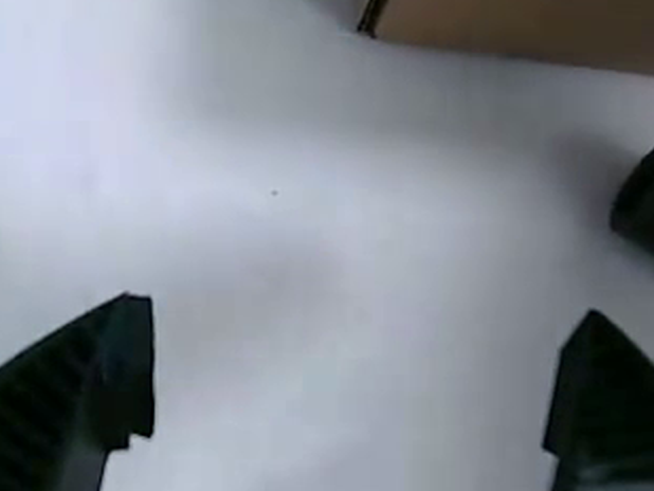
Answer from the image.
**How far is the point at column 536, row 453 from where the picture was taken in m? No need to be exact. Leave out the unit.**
0.17

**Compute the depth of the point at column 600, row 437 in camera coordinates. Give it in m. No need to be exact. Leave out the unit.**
0.11

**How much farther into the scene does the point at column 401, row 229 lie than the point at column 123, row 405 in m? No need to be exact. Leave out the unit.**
0.05

